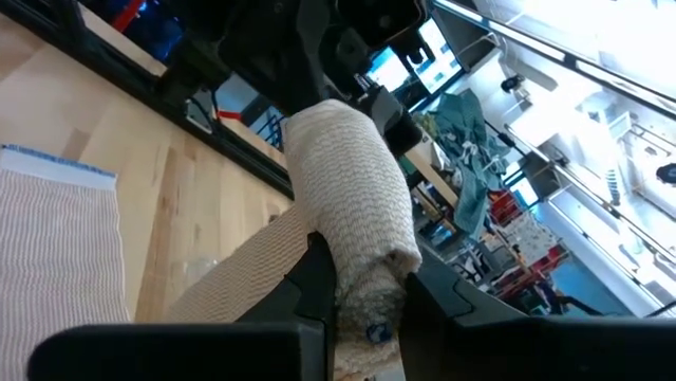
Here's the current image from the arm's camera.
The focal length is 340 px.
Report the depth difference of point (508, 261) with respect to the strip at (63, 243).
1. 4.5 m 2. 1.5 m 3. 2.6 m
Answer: 1
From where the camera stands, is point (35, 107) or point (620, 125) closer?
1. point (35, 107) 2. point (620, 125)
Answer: 1
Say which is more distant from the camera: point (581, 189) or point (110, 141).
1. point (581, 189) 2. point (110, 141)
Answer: 1
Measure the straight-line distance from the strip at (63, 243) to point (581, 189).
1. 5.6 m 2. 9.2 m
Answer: 1
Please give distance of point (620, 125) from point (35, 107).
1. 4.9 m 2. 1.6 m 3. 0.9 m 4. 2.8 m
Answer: 1
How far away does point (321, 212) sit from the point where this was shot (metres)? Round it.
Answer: 0.1 m
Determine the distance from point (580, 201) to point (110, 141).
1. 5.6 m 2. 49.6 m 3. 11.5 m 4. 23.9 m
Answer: 1
